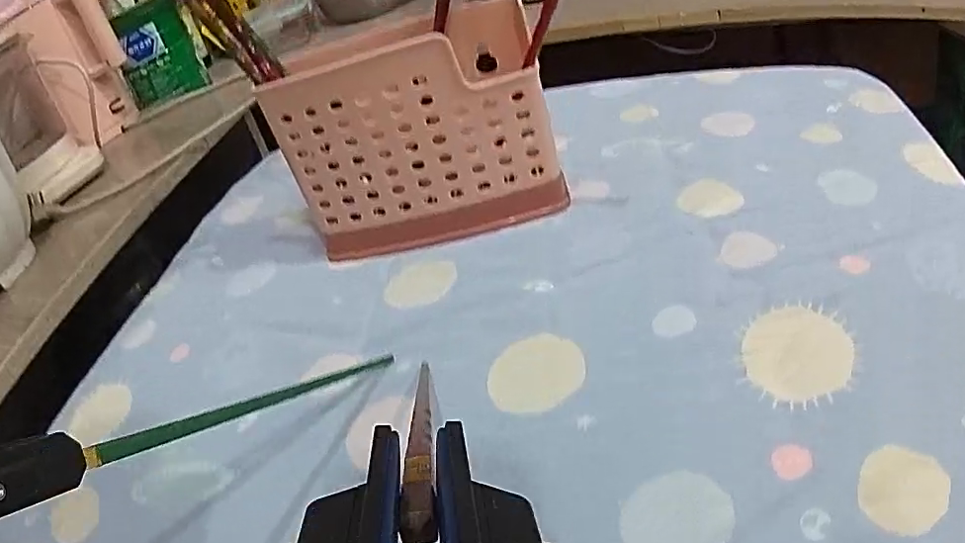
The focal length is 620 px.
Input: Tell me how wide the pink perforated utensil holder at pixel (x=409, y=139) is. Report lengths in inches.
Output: 7.0 inches
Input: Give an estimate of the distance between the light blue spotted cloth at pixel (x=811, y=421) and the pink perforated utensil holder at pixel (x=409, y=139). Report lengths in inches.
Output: 11.4 inches
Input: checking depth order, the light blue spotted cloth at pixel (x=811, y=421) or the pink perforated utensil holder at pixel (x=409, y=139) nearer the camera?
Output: The light blue spotted cloth
